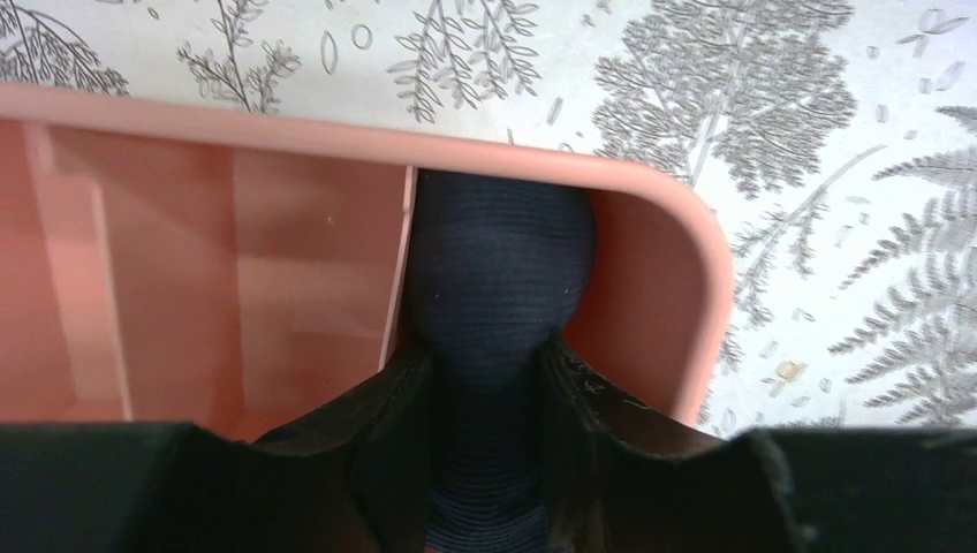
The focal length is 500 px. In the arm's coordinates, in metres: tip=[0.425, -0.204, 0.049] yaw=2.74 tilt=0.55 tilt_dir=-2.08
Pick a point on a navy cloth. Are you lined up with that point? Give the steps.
Navy cloth: at (504, 235)
Where the gripper would land: (483, 344)
Offset right in the image ≈ 0.005 m
Offset up in the image ≈ 0.038 m
Image right, in the arm's axes = (cos(yaw), sin(yaw)) = (cos(2.74), sin(2.74)) = (-0.920, 0.391)
Image up, in the arm's axes = (-sin(yaw), cos(yaw)) = (-0.391, -0.920)
Move = offset right * image right + offset up * image up = 0.005 * (-0.920, 0.391) + 0.038 * (-0.391, -0.920) = (-0.019, -0.033) m
Target = tip + move = (0.425, -0.204) + (-0.019, -0.033) = (0.406, -0.237) m
Distance to move = sqrt((-0.019)^2 + (-0.033)^2) = 0.038 m
Lined up (within 0.02 m)? 0.038 >= 0.02, so no
